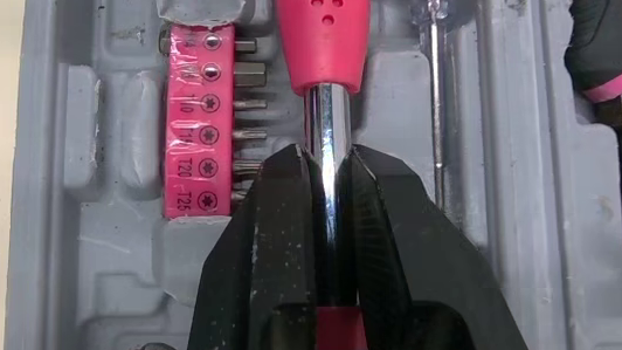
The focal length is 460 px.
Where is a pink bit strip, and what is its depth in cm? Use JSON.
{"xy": [204, 130], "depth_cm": 10.9}
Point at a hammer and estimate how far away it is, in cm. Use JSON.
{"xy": [607, 14], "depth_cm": 11.4}
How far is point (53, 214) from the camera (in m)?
0.109
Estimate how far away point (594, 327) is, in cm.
11.1
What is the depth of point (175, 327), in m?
0.112
